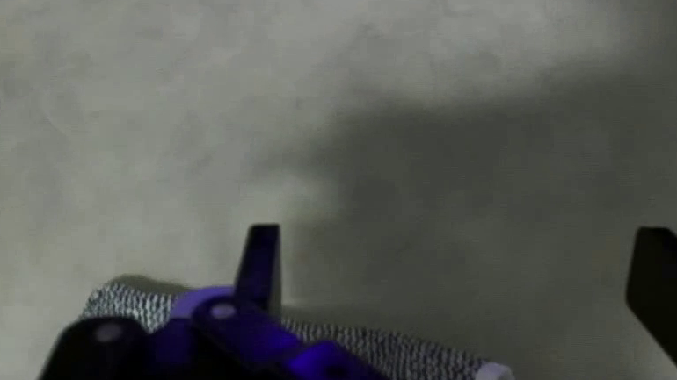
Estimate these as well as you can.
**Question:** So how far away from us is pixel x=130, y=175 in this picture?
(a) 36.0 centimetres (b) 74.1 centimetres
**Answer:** (a)

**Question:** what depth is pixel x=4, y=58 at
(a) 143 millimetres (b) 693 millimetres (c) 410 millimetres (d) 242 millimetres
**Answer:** (c)

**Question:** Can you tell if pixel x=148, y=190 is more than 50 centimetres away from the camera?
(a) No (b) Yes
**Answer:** (a)

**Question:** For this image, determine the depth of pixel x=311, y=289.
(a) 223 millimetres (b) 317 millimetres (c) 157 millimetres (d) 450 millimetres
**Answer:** (b)

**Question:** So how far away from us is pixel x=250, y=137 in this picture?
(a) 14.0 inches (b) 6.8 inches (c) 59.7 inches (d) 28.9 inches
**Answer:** (a)

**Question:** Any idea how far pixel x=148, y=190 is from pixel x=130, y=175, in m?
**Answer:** 0.016 metres

